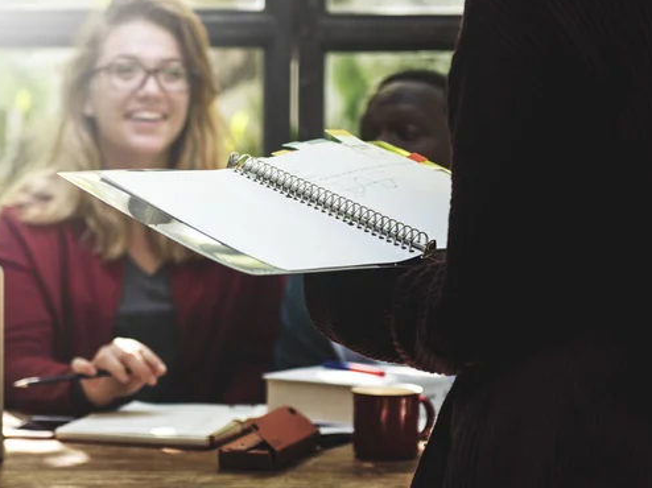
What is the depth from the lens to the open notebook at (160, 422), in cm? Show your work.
Edge pixels: (57, 427), (239, 431)
Actual size across the view ≈ 20.6 cm
Size in pixels = √((239 - 57)² + (431 - 427)²) = 182 px
Focal length ≈ 2230 px
Distance from the camera = focal length · actual size / size in pixels = 2230 · 20.6 / 182 = 252.4 cm
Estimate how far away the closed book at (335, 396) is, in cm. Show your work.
Edge pixels: (266, 396), (447, 393)
Actual size across the view ≈ 21.3 cm
Size in pixels = √((447 - 266)² + (396 - 393)²) = 181 px
Distance from the camera = focal length · actual size / size in pixels = 2230 · 21.3 / 181 = 262.4 cm
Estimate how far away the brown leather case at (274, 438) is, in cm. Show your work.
Edge pixels: (218, 467), (314, 424)
Actual size across the view ≈ 11.2 cm
Size in pixels = √((314 - 218)² + (467 - 424)²) = 105 px
Distance from the camera = focal length · actual size / size in pixels = 2230 · 11.2 / 105 = 237.9 cm
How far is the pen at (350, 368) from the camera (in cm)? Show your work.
Edge pixels: (322, 363), (385, 373)
Actual size across the view ≈ 7.6 cm
Size in pixels = √((385 - 322)² + (373 - 363)²) = 64 px
Distance from the camera = focal length · actual size / size in pixels = 2230 · 7.6 / 64 = 264.8 cm
